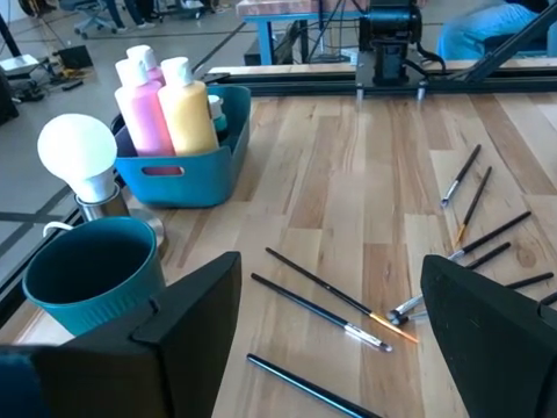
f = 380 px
Of point x=324, y=107 and point x=498, y=262, the more remote from the camera is point x=324, y=107.
From the viewpoint of this photo, point x=35, y=153 is 2.659 meters away.
Point x=303, y=29 sits 2.600 meters from the camera.
Taking depth into account, point x=230, y=105 and point x=94, y=161 are 0.285 meters apart.
